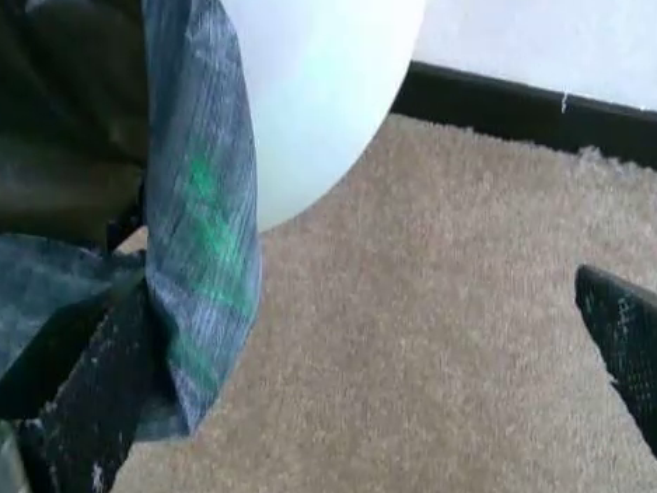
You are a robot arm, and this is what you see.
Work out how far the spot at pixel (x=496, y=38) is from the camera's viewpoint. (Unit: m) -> about 0.457 m
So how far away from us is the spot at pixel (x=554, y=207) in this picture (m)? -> about 0.472 m
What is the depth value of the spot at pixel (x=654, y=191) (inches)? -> about 19.0 in
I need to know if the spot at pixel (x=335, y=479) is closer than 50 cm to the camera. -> yes
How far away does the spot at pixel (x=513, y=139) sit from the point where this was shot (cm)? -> about 51.0 cm
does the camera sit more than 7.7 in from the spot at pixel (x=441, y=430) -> yes
